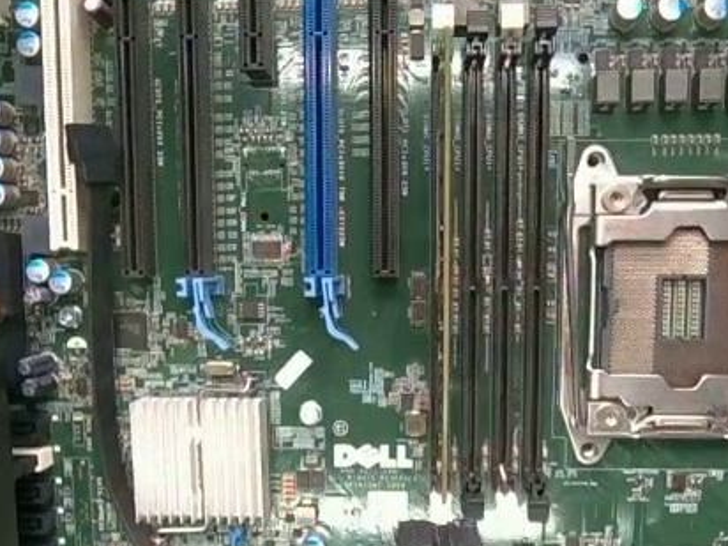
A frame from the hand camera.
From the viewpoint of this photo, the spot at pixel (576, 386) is 0.225 m away.
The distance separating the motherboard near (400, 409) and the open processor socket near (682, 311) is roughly 0.098 m.
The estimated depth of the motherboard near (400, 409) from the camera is 0.233 m.
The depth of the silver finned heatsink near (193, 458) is 0.231 m.
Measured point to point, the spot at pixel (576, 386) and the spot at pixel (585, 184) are 0.066 m apart.
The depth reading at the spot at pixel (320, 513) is 0.235 m.
